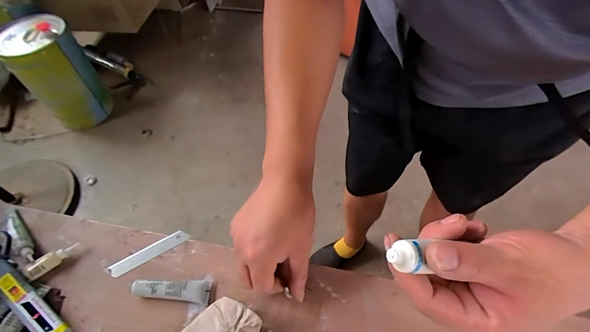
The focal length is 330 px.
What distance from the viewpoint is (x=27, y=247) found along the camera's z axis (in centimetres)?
40.9

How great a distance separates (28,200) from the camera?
4.016 feet

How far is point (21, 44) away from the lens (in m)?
1.161

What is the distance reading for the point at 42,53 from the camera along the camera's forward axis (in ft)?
4.031

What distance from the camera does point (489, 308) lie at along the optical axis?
0.203m

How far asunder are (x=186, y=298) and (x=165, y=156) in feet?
3.597

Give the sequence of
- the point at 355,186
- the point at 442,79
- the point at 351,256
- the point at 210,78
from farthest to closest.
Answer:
the point at 210,78 → the point at 351,256 → the point at 355,186 → the point at 442,79

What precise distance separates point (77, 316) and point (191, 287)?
13.2 cm

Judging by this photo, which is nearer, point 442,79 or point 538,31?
point 538,31

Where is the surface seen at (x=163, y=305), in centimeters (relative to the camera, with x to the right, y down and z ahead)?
(-15.1, 16.0, 37.5)

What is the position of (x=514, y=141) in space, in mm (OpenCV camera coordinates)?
(334, -38, 500)

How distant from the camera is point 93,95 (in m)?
1.349

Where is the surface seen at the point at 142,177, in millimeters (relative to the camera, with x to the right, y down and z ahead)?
(-616, 45, 1328)

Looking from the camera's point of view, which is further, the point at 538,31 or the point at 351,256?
the point at 351,256

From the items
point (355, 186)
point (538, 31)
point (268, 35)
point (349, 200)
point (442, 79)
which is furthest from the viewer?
point (349, 200)

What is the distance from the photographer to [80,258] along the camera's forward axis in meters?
0.413

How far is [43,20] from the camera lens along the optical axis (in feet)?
3.886

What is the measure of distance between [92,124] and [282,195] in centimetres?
138.3

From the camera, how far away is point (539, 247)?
206mm

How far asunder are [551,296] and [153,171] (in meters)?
1.352

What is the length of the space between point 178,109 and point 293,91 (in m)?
1.255

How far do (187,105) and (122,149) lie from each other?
1.095ft

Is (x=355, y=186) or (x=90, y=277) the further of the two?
(x=355, y=186)
